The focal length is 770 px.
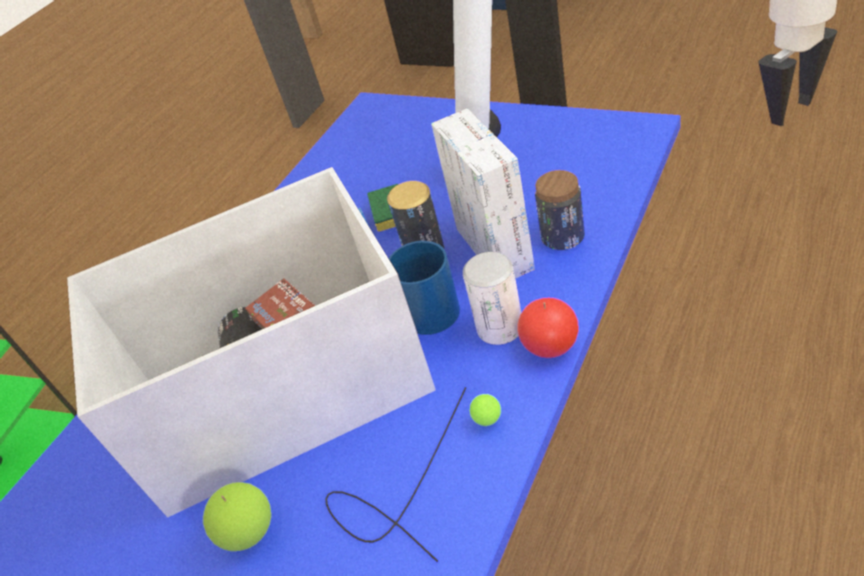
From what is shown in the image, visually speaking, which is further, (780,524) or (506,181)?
(780,524)

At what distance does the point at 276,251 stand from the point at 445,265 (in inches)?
9.86

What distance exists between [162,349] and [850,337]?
176.1cm

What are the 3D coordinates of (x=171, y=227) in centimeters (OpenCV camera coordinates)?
(-104.2, -24.3, 306.3)

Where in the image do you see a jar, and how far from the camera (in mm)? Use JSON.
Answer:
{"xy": [560, 210], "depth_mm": 1113}

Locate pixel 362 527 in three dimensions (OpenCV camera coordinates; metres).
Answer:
(-0.083, 0.285, 0.910)

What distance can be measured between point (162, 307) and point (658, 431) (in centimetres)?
133.8

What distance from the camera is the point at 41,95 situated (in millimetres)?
4234

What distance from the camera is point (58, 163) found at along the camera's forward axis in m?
3.640

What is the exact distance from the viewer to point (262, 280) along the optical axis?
3.706 ft

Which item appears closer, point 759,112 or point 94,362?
point 94,362

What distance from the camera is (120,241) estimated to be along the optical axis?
10.060ft

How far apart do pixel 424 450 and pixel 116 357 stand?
0.442 metres

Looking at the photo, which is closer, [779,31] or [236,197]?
[779,31]

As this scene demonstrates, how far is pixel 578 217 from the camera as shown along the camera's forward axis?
3.727ft

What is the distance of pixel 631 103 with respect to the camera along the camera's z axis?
9.886ft

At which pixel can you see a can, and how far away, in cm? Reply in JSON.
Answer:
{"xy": [414, 213], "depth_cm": 114.3}

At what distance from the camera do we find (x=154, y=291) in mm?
1069

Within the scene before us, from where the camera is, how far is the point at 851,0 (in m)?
3.210
